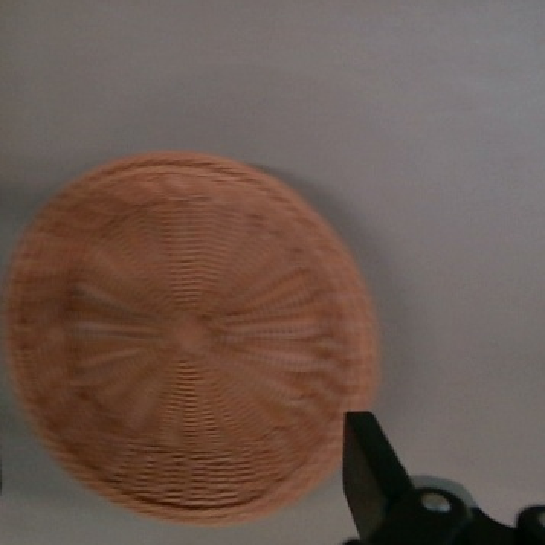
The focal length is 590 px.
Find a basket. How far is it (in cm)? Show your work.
Pixel: (191, 336)
Endpoints: (104, 165), (276, 509)
Span in the image = √((276 − 104)² + (509 − 165)²) = 385 px
Real span ≈ 29.2 cm
Distance = focal length × real span / span in the image = 590 × 29.2 / 385 = 44.7 cm
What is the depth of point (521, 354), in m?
0.459
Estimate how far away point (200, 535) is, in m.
0.533
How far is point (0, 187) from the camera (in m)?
0.512
